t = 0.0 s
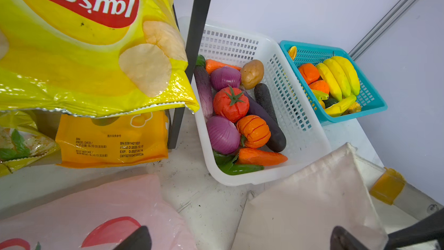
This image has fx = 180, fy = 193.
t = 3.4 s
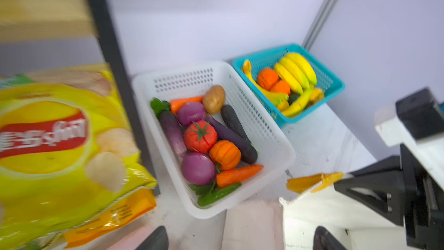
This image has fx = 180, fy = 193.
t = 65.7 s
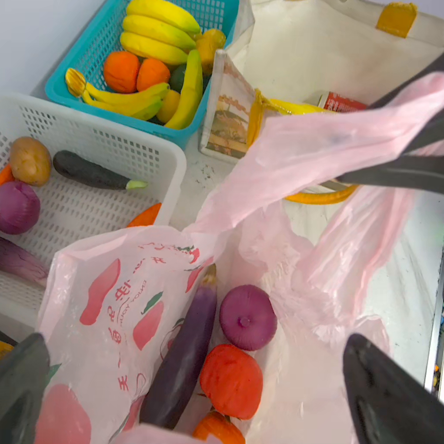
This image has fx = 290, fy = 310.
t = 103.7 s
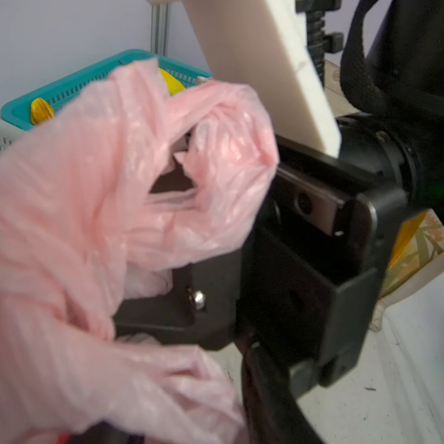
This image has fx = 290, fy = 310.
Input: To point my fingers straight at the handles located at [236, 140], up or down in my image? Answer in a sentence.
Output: Pointing the TCP at the handles located at [236, 140] means moving it in the image up.
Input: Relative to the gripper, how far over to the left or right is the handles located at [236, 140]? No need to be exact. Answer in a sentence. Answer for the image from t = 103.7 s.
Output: With respect to the gripper tips, the lateral displacement of the handles located at [236, 140] is 1 centimeter to the right.
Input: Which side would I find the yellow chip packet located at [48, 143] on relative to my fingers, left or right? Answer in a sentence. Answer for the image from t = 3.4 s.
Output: Relative to my fingers, the yellow chip packet located at [48, 143] is on my left.
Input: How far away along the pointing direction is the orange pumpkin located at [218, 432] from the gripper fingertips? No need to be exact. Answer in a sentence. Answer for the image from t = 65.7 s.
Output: Along where the gripper points, the separation between its tips and the orange pumpkin located at [218, 432] is 11 centimeters.
